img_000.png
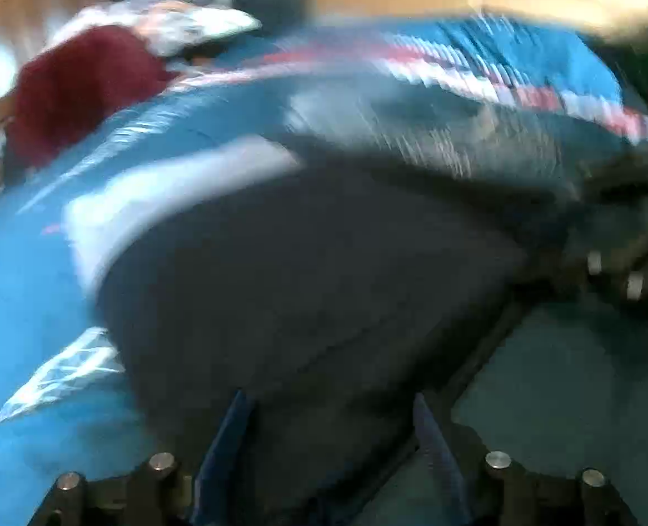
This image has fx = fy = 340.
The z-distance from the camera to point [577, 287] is 16.2 centimetres.
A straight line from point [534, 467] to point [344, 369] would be 8.9 centimetres long.
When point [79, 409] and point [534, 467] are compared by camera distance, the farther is point [79, 409].
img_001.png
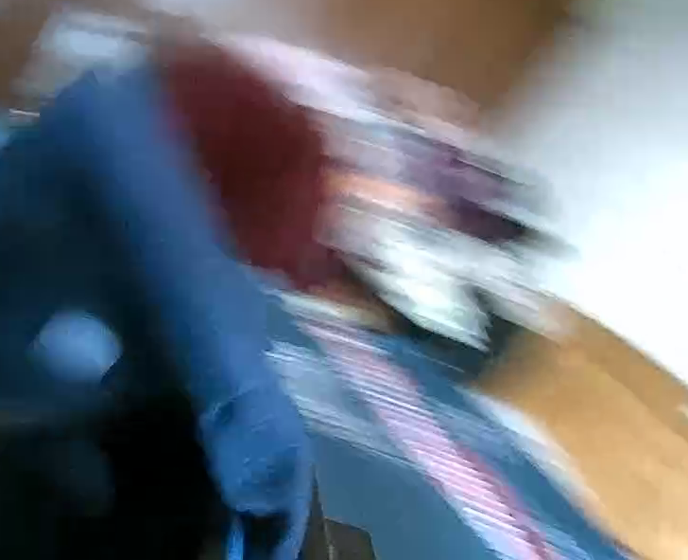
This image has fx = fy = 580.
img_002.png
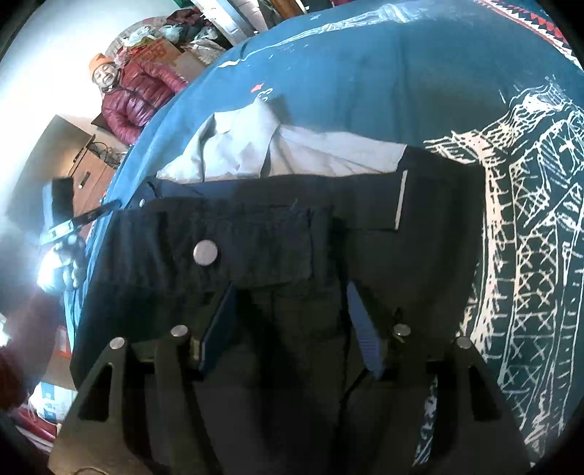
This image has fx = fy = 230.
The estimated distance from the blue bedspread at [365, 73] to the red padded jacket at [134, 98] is 136.1 centimetres.
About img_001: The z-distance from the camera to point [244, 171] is 140.5 centimetres.
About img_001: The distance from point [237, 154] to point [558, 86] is 170.5 centimetres.
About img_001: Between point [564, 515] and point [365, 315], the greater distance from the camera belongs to point [365, 315].
